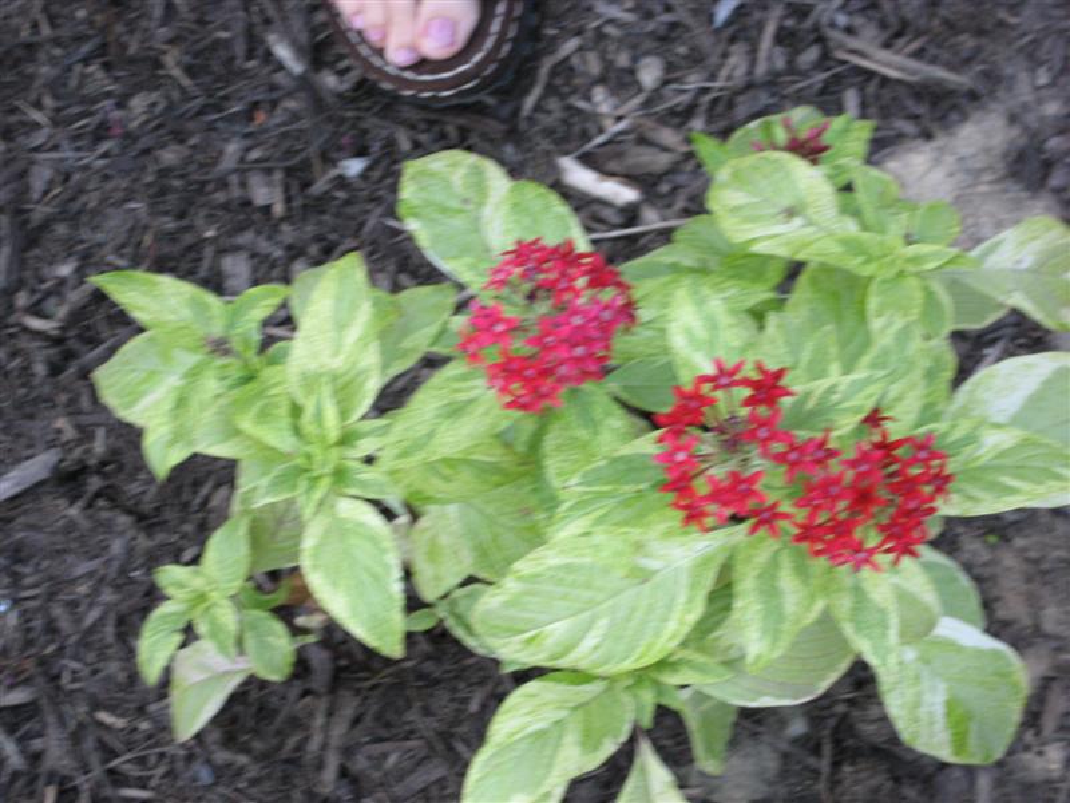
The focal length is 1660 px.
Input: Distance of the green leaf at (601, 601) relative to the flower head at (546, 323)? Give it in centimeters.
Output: 9.9cm
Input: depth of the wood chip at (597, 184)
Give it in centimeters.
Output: 83.4cm
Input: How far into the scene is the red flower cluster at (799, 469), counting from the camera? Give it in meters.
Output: 0.539m
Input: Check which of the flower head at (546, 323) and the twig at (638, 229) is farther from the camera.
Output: the twig
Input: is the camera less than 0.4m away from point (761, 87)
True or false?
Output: false
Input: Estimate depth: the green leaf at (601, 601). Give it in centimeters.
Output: 58.1cm
